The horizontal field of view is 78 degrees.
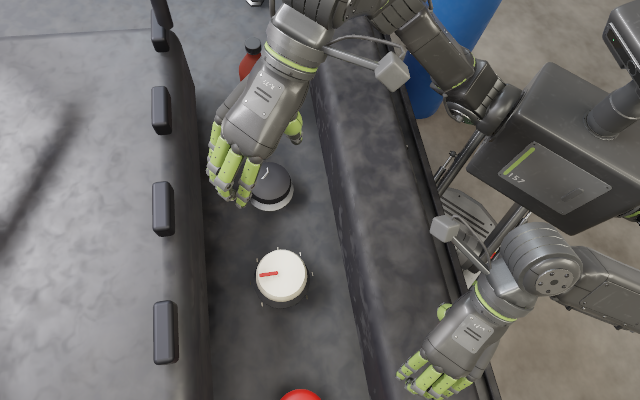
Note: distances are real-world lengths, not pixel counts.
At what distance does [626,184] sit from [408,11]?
1.630 feet

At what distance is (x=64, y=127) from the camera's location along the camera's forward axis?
729mm

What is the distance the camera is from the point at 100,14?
1123mm

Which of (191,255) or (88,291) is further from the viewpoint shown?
(191,255)

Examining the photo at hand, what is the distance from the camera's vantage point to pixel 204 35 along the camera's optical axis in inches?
44.26

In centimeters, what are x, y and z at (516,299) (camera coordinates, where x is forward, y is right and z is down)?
(43.4, 21.6, 11.0)

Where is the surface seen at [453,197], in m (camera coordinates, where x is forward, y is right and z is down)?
(1.586, 0.538, -0.010)

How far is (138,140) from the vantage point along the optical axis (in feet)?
2.40

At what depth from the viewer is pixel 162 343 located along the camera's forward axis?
563 mm

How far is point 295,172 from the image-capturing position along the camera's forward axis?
978mm

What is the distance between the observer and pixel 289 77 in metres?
0.39

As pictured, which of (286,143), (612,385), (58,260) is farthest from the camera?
(612,385)

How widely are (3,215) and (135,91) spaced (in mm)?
313

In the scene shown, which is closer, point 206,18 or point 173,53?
point 173,53

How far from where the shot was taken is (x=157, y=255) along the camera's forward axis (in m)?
0.65

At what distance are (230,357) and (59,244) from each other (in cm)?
38.2

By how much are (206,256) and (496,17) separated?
2.33 metres

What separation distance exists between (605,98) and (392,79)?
1.786 ft

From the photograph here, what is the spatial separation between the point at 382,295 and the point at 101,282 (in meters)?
0.47

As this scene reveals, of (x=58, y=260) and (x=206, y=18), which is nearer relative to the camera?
(x=58, y=260)

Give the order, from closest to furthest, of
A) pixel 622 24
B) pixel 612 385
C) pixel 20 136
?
pixel 622 24 < pixel 20 136 < pixel 612 385

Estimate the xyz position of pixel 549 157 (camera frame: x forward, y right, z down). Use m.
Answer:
(0.754, 0.440, -0.081)

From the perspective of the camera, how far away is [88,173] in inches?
27.46
